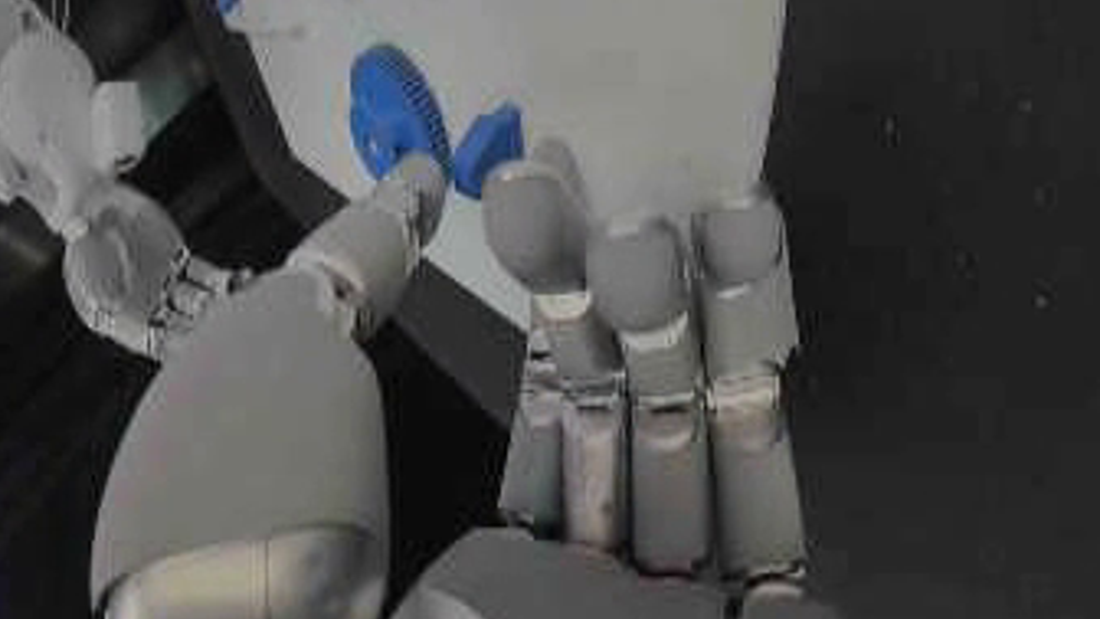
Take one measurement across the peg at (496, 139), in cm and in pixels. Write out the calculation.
Physical span ≈ 2.6 cm
Edges: (457, 179), (519, 117)
Span in pixels = √((519 - 457)² + (179 - 117)²) = 88 px
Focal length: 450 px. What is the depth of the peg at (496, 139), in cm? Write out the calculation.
Depth = focal length · physical span / span in pixels = 450 · 2.6 / 88 = 13.3 cm
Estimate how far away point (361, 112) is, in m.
0.18
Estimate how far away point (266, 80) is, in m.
0.33
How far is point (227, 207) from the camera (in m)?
1.27
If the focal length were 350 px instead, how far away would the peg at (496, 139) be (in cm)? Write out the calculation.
Depth = focal length · physical span / span in pixels = 350 · 2.6 / 88 = 10.3 cm
